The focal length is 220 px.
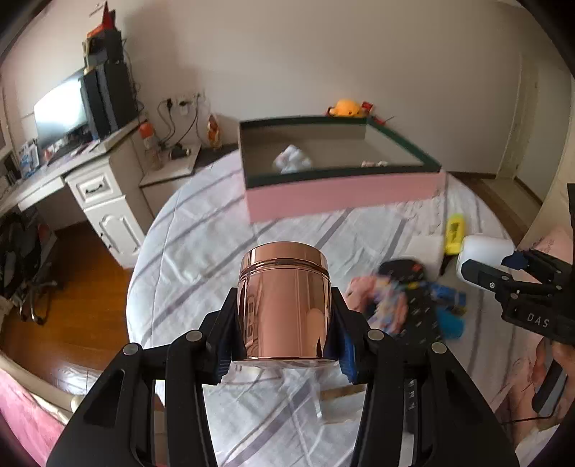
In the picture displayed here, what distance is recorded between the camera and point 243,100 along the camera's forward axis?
1098mm

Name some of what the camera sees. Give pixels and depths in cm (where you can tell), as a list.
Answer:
- bed [186,259]: 21.3 cm
- copper jar [283,305]: 8.5 cm
- desk [89,180]

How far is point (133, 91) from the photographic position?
2.823 feet

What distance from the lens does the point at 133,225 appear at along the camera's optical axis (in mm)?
900

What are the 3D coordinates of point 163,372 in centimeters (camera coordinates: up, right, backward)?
(-5.0, -4.4, -6.2)

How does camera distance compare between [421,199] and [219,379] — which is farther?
[421,199]

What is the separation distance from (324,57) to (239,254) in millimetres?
1347

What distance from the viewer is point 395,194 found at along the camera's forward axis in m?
0.265

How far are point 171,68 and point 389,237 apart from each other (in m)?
1.339

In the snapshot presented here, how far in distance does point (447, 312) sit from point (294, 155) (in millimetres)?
246

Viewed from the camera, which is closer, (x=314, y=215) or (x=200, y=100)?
(x=314, y=215)

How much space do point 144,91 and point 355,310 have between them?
143.4 centimetres

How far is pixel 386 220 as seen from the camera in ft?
0.825

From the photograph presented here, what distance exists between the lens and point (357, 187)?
247 mm

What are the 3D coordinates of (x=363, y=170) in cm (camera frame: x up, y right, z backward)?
(7.6, 9.4, -23.5)

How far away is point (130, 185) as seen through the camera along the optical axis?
2.781ft

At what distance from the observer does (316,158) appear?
0.362 metres

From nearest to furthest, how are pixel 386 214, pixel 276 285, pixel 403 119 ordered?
pixel 276 285
pixel 386 214
pixel 403 119
